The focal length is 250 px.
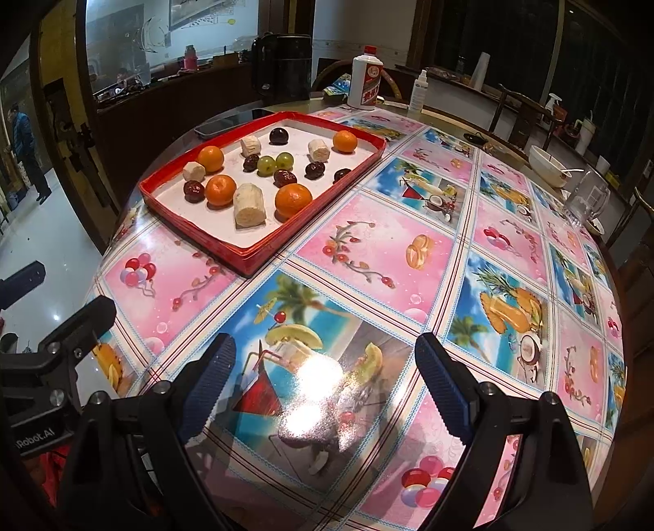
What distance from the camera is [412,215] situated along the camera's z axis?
0.907ft

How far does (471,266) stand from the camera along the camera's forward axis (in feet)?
0.769

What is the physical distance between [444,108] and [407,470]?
1.791 meters

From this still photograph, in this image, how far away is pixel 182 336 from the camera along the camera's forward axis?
0.162 metres

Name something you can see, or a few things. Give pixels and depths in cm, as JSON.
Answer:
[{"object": "glossy picture-print tablecloth", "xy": [380, 253], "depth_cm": 23.2}]

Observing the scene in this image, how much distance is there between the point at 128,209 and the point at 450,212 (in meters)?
0.435

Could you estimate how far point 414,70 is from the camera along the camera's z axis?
1.202 m

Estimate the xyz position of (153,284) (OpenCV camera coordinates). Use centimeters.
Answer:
(-15.1, 1.4, 18.6)

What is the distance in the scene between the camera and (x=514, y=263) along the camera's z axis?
0.247m

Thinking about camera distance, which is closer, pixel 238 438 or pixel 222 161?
pixel 238 438

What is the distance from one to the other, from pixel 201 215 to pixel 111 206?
4.064 ft

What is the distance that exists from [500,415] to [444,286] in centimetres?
17.2

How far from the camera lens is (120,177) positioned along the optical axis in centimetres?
89.5

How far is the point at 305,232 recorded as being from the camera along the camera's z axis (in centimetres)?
24.1

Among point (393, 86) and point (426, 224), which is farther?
point (393, 86)

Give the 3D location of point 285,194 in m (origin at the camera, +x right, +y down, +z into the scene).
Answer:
(-0.037, -0.071, 0.230)

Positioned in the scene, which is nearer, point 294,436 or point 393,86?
point 294,436

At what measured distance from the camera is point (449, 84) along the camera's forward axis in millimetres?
1135
